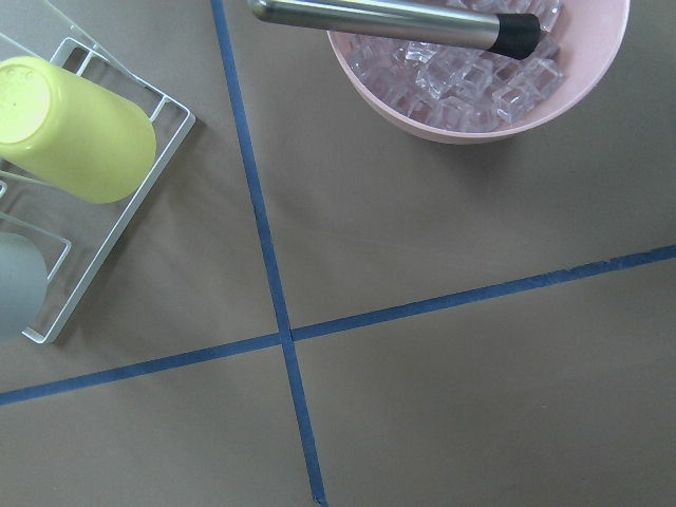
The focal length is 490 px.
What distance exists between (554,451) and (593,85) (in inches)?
10.78

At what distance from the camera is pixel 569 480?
38.5 centimetres

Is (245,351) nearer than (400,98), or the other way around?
(400,98)

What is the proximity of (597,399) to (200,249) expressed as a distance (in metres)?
0.343

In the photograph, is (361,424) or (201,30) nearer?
(361,424)

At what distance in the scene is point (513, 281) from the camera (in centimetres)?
39.8

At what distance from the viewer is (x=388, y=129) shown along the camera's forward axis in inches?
16.20

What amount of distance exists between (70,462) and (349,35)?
40.5 cm

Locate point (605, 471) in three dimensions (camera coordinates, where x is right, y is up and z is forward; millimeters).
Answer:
(210, -169, 384)

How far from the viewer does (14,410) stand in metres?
0.408

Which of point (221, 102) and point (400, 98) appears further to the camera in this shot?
point (221, 102)

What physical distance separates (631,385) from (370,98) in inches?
11.87

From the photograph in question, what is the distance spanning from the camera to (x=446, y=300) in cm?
39.9

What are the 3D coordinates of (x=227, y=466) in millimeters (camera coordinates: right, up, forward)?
(-89, -169, 396)

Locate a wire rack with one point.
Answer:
(96,210)

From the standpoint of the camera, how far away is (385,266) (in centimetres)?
40.3

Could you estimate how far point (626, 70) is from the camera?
0.406 metres

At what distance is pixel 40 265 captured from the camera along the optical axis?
33.0 cm
